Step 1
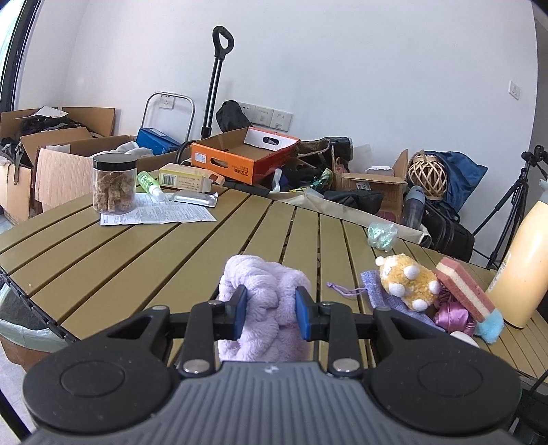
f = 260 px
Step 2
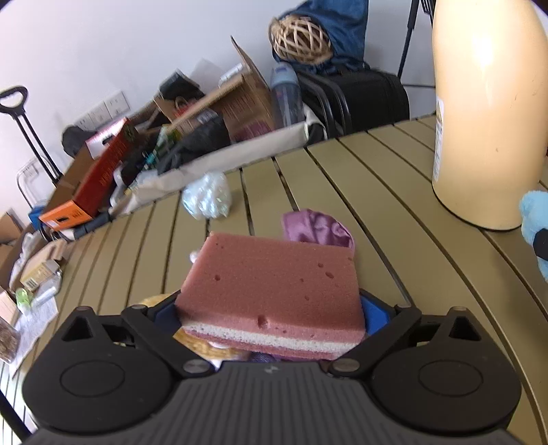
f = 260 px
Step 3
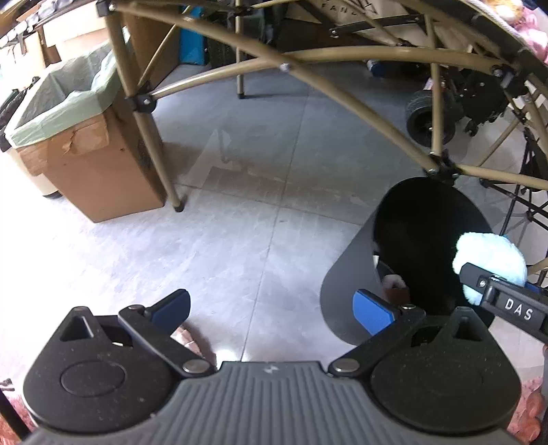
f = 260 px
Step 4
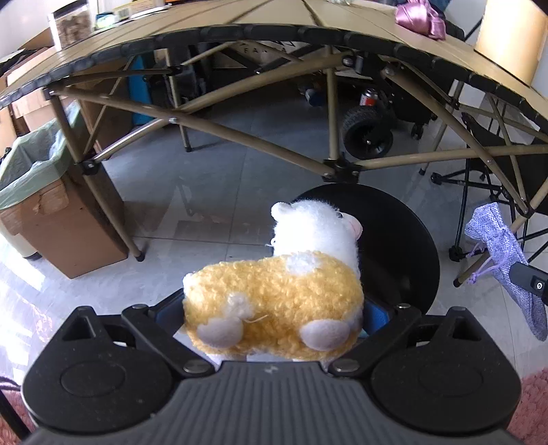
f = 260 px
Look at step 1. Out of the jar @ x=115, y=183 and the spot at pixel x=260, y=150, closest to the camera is the jar @ x=115, y=183.
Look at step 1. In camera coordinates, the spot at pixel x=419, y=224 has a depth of 0.718 m.
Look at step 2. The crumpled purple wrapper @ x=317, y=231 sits 0.196 m from the camera.
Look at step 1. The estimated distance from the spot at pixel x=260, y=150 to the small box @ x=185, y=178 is 0.450 m.
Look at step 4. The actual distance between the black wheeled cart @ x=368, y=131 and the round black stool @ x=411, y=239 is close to 0.529 m.
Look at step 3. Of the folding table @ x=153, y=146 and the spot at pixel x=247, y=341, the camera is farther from the spot at pixel x=247, y=341.
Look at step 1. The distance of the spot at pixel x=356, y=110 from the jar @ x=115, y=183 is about 1.025 m.
